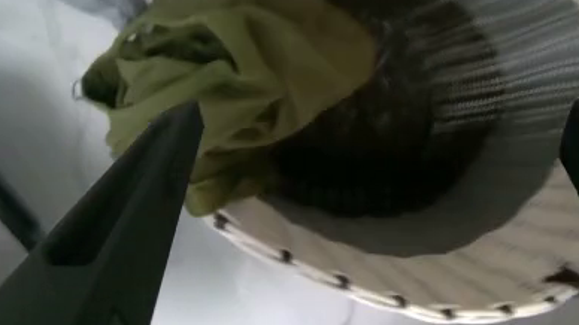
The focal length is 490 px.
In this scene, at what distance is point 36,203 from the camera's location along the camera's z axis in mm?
680

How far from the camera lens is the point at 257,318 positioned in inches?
30.16

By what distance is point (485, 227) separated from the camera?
0.49m

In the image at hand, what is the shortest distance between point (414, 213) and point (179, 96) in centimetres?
41.9

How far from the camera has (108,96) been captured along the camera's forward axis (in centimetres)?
37.3

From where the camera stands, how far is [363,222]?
582mm

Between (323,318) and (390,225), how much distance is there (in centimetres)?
29.1

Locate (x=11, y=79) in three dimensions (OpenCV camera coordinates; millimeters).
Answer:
(-354, -108, 652)

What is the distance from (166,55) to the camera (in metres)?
0.27

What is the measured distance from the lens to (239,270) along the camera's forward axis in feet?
2.46

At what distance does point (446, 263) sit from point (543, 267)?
8.2 centimetres

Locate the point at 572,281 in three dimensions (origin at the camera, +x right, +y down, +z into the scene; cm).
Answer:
(20.7, 8.8, 33.7)

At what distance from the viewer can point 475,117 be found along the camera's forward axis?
70.5cm

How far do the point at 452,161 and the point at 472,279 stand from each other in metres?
0.33

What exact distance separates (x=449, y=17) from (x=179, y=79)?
52.4 cm

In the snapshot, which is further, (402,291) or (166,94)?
(402,291)

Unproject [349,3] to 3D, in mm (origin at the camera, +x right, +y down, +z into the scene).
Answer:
(90, -237, 701)

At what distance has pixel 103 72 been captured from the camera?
367 millimetres

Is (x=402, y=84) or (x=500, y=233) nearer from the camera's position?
(x=500, y=233)

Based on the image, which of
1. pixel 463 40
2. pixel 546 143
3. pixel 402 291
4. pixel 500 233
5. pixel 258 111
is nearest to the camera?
pixel 258 111

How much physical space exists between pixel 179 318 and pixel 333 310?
237 mm

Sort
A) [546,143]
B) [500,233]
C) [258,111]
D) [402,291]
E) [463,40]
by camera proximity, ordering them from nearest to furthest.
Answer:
[258,111] < [402,291] < [500,233] < [546,143] < [463,40]

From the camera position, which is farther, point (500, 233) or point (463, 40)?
point (463, 40)
